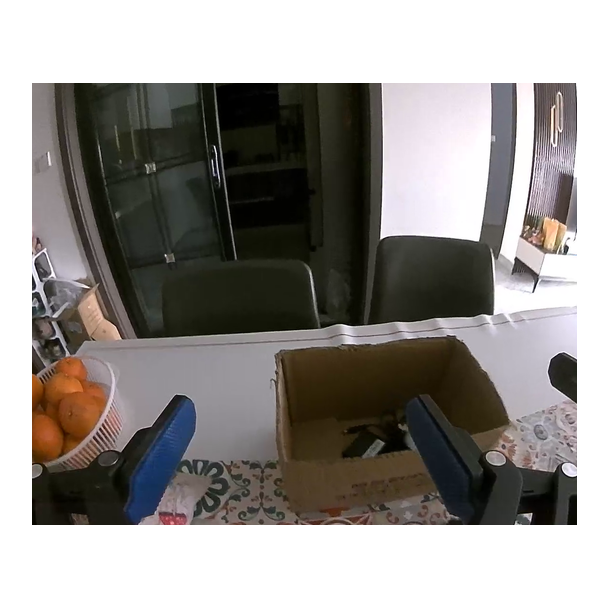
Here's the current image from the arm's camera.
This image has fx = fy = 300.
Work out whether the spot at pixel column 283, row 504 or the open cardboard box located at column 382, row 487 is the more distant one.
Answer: spot at pixel column 283, row 504
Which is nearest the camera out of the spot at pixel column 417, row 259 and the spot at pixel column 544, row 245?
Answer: spot at pixel column 417, row 259
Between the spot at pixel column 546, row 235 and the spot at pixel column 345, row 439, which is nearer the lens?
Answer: spot at pixel column 345, row 439
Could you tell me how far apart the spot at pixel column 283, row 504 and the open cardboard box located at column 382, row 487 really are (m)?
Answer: 0.137
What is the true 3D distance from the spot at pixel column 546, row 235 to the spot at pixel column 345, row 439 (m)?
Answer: 2.701
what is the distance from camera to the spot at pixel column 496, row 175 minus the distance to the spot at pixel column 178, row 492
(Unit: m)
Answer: 2.512
